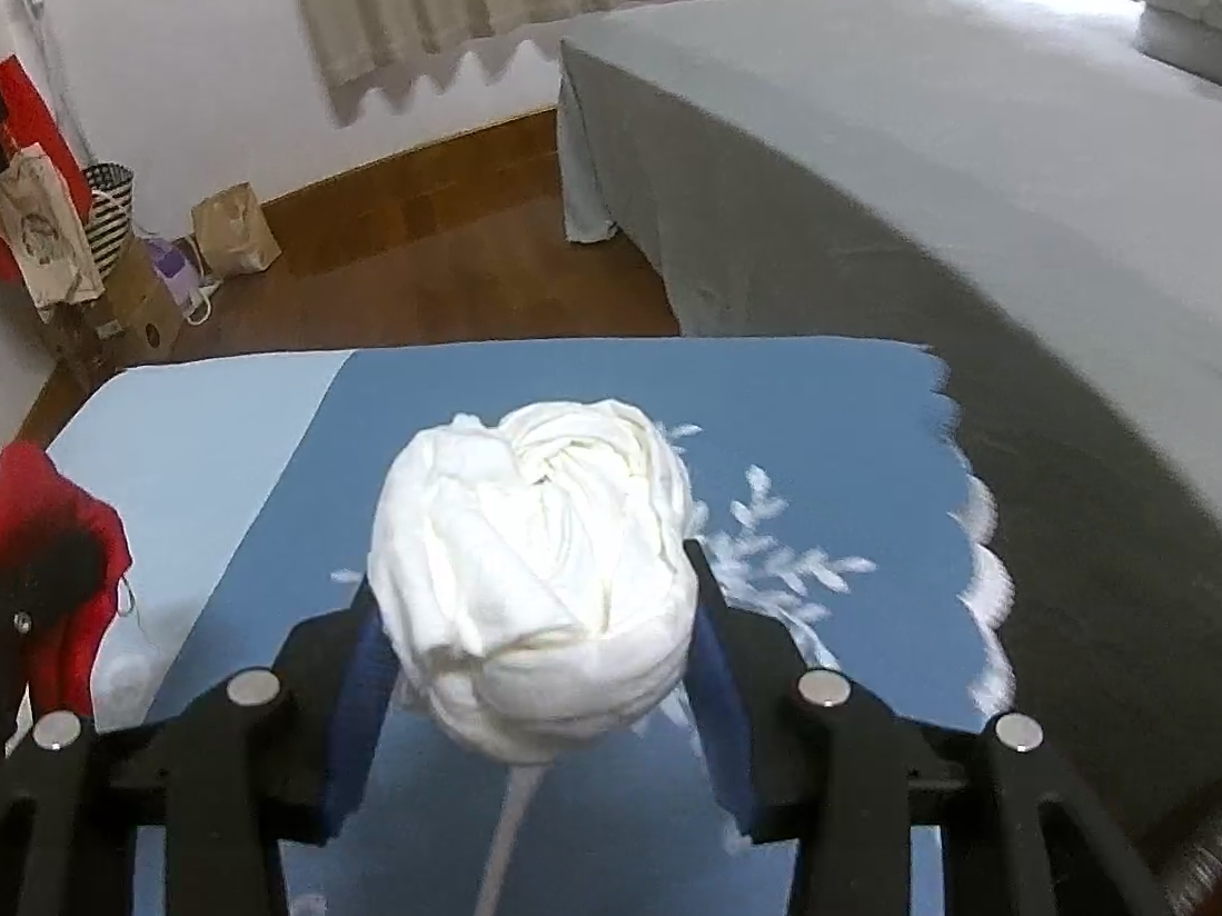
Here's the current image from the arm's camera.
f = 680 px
Determine the physical width of the cloth at 534,586. Measure in centimetres.
about 4.8 cm

What's the depth of the cloth at 534,586 in this frame (centimetres)?
about 9.2 cm

